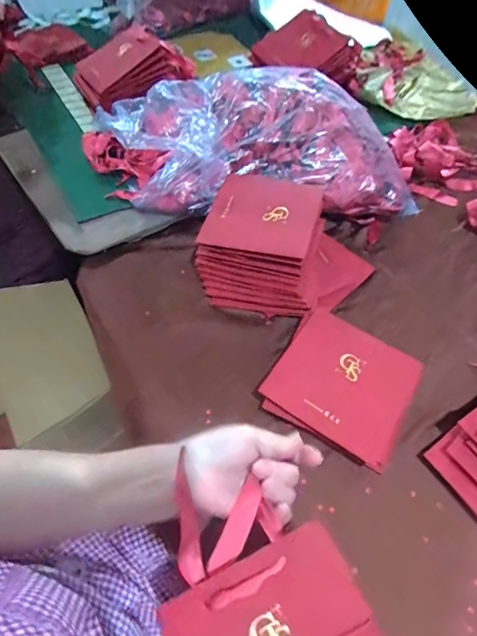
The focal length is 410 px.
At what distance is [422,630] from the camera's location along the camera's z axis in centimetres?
36.9

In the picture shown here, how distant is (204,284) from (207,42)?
70.4cm

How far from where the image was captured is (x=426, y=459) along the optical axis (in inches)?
17.50

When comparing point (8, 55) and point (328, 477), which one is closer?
point (328, 477)

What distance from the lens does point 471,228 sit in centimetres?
64.3

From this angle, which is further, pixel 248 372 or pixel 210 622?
pixel 248 372

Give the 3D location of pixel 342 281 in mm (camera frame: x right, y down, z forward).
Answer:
(143, -51, 565)

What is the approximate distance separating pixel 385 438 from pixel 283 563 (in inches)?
7.52

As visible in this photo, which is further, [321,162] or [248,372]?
[321,162]

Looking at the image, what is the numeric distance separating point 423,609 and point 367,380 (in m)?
0.217

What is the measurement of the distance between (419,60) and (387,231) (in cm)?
57.7

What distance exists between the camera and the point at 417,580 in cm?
39.3

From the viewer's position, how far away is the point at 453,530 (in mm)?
413

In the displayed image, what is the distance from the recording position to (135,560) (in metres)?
0.416

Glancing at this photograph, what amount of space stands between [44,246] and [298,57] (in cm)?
60.2

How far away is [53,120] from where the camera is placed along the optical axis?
751 millimetres

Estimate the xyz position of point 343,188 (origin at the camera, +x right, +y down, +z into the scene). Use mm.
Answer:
(152, -188, 600)

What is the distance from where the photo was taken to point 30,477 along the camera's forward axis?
330 millimetres

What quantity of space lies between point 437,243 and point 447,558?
0.431 metres

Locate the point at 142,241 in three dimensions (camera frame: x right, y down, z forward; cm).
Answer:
(-13.8, -11.0, 59.1)

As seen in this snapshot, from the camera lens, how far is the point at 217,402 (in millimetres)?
520

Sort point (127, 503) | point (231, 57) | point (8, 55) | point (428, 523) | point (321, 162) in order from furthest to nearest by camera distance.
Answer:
point (231, 57) > point (8, 55) > point (321, 162) > point (428, 523) > point (127, 503)

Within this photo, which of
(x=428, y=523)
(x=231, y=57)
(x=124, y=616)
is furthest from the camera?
(x=231, y=57)
